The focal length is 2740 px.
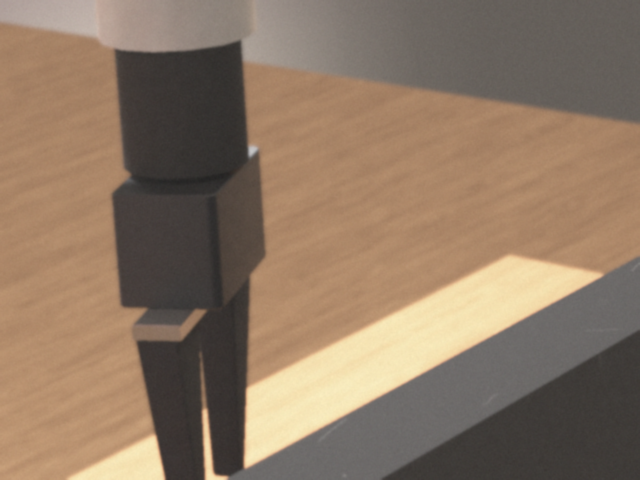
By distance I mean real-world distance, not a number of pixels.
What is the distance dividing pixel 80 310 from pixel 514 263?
101.65 inches

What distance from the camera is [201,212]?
3.137ft

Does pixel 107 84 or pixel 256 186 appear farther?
pixel 107 84

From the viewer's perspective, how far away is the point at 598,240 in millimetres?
5078

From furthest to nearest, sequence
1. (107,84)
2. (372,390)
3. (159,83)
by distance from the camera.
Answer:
(107,84) → (372,390) → (159,83)

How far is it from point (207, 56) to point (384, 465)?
550 mm

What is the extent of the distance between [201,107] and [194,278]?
0.197 feet

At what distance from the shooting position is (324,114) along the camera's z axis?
19.539 feet

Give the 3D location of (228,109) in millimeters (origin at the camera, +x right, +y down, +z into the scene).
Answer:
(-32, -46, 967)

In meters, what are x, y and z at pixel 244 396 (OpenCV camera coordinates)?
(-0.029, 0.060, 1.046)

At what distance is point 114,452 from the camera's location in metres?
4.212

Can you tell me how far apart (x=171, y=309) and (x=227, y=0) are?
11.1 centimetres

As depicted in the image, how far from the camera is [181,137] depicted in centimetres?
96.2

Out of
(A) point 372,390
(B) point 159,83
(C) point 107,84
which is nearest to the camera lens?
(B) point 159,83

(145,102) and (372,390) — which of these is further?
(372,390)

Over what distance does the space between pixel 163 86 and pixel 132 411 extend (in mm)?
3436

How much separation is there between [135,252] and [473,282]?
1.322 meters

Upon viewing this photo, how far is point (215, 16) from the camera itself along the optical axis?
37.35 inches

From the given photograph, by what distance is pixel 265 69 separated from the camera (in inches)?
249.34

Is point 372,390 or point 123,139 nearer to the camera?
point 123,139

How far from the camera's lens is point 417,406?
1.444ft

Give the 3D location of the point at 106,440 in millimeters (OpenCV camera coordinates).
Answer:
(-331, 311, 4259)

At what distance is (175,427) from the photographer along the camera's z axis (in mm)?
973
